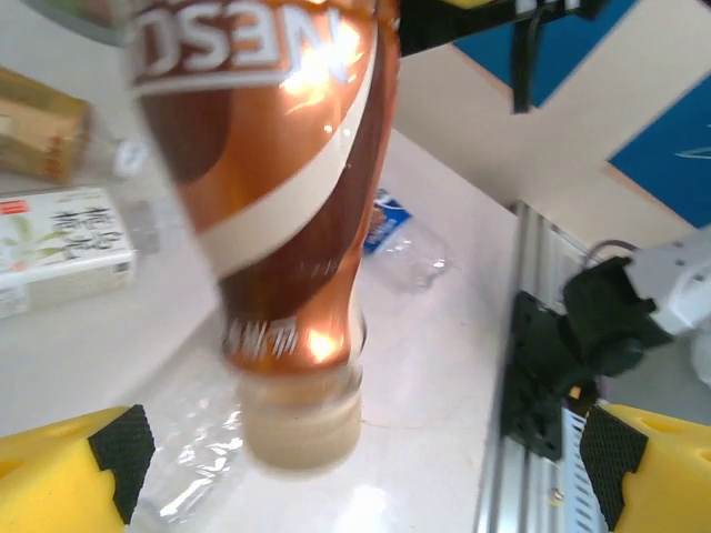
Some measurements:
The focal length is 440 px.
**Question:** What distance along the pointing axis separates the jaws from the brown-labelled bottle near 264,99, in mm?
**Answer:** 11 mm

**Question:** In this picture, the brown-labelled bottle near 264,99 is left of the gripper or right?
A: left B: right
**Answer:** A

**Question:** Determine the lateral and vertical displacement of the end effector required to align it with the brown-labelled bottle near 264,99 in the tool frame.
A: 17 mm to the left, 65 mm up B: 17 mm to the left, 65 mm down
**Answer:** A

